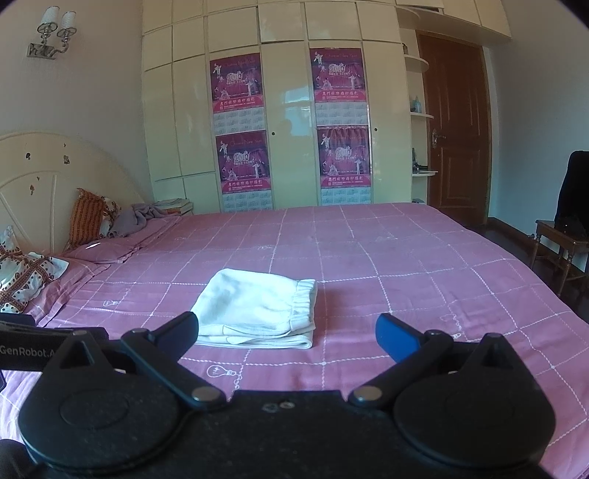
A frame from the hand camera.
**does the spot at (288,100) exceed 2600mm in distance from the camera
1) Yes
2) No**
2)

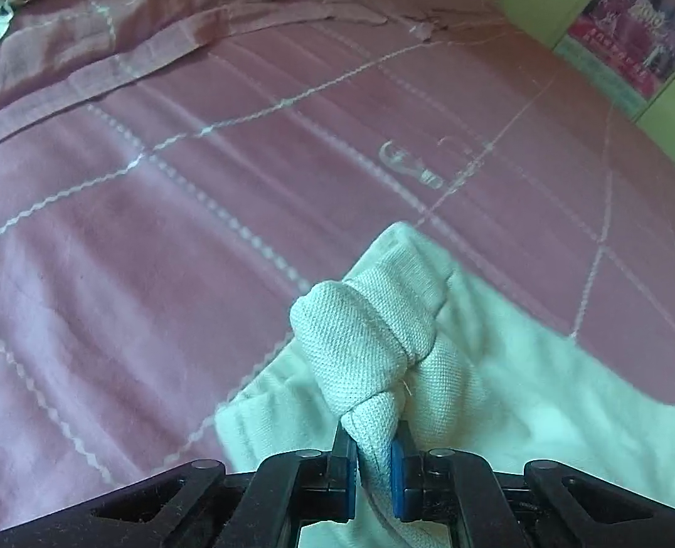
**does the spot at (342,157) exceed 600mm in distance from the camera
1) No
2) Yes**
1)

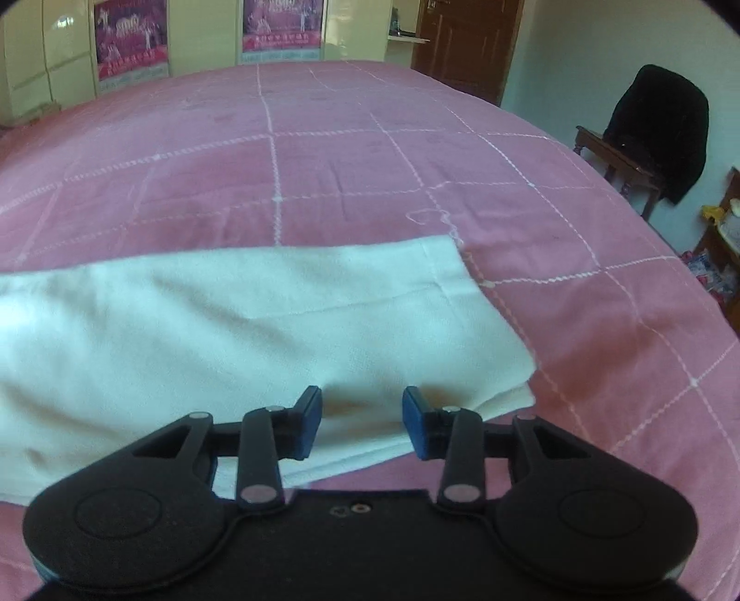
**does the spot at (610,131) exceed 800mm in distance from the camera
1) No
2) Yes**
2)

